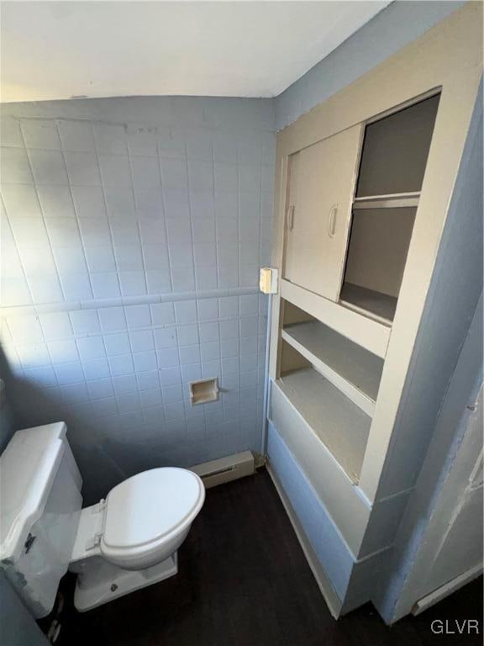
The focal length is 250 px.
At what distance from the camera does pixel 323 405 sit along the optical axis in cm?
129

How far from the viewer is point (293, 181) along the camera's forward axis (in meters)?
1.10

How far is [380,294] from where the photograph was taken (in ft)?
3.52

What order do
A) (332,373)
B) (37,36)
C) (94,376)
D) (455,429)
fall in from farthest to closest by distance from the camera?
(94,376), (332,373), (455,429), (37,36)

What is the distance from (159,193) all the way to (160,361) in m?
0.80

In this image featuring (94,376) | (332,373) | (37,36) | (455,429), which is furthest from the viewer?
(94,376)

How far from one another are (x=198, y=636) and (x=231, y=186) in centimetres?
196

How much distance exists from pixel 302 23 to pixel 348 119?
0.82 feet

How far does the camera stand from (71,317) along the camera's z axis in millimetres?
1126

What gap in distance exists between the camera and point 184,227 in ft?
3.80

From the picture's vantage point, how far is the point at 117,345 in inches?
48.6

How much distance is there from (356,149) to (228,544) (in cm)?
188

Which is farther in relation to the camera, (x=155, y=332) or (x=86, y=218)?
(x=155, y=332)

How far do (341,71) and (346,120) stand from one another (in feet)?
0.47

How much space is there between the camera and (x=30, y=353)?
1.11m

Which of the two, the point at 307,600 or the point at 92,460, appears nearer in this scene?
the point at 307,600

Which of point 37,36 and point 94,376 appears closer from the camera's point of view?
point 37,36

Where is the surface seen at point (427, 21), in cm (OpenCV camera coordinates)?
(38, -63, 53)

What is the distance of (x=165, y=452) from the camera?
1552mm

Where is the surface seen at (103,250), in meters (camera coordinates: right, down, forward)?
(-0.59, -0.31, 1.08)

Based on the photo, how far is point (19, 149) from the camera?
0.90 m

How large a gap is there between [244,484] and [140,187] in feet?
5.97

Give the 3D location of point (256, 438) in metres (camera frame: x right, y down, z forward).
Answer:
(0.10, 0.80, 1.76)
